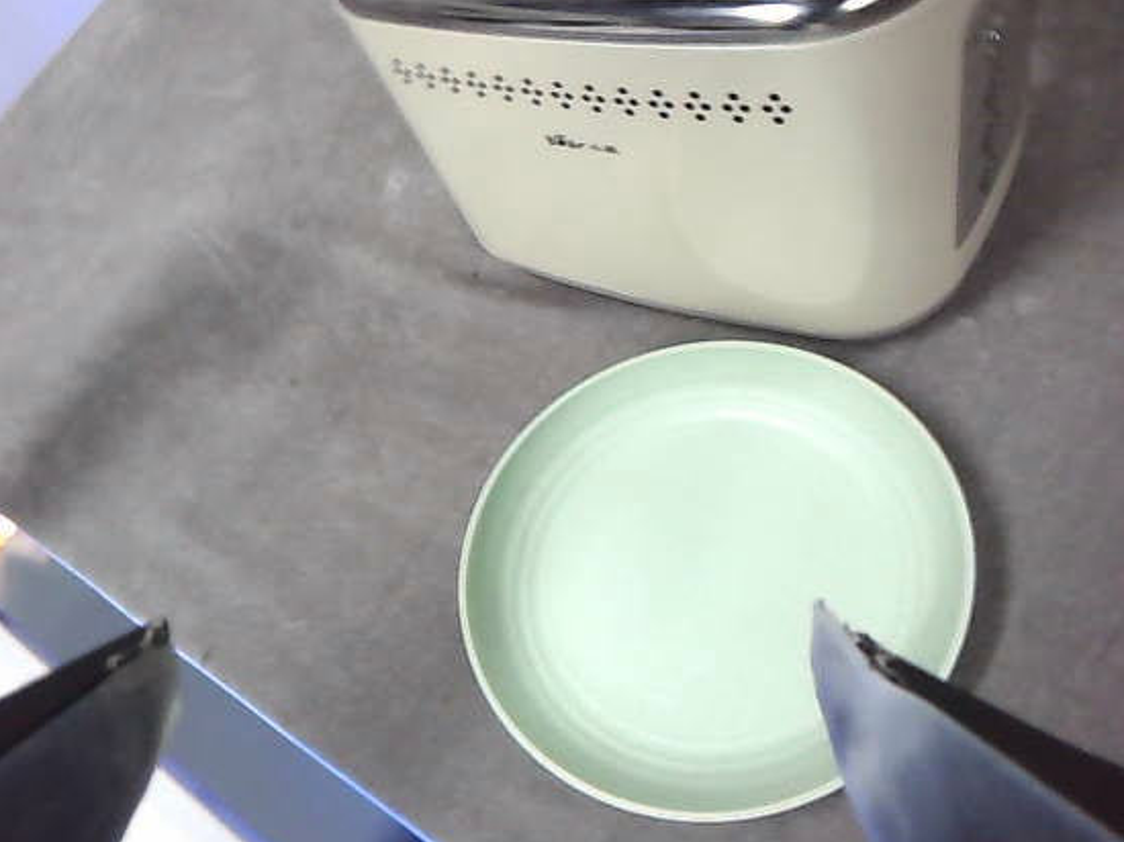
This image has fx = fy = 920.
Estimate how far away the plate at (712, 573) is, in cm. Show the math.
Real size ~ 20.0 cm
Opposite edges: (534, 759), (892, 394)
Apparent size = sqrt((892 - 534)**2 + (759 - 394)**2) = 511 px
Depth = focal length * real size / apparent size = 920 * 20.0 / 511 = 36.0 cm
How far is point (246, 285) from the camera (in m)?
0.578
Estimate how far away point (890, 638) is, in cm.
34.2
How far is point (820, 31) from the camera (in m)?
0.265
